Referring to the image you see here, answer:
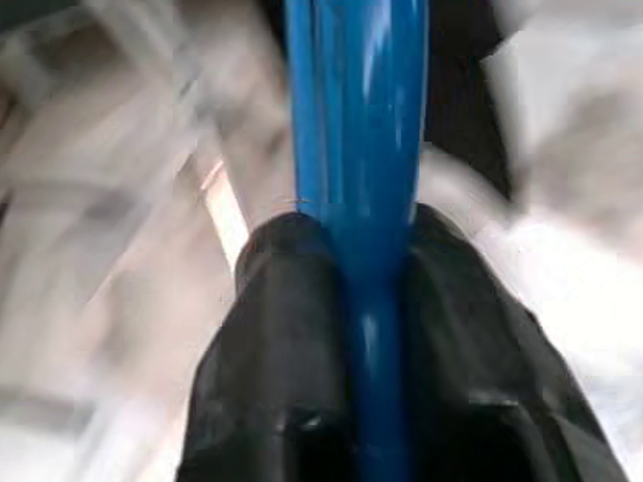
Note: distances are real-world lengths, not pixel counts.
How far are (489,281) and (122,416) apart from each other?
3.141 ft

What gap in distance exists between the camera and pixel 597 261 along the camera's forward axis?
882 mm

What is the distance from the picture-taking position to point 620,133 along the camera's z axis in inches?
39.13

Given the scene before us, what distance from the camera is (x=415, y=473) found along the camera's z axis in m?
0.068

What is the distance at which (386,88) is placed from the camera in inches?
2.80

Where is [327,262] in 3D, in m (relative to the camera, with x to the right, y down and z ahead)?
(0.001, 0.003, 0.076)

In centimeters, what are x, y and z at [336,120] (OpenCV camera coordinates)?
(0.2, -1.4, 7.4)

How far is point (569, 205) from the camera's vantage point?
943 millimetres

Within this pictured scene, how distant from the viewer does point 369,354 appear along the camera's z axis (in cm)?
7.3

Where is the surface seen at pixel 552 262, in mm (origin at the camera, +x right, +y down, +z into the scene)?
(324, 31, 897)

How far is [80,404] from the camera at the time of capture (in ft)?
3.173

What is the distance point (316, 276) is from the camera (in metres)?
0.073

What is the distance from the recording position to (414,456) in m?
0.069

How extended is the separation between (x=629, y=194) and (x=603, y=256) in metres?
0.112

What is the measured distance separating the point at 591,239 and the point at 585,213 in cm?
4.6
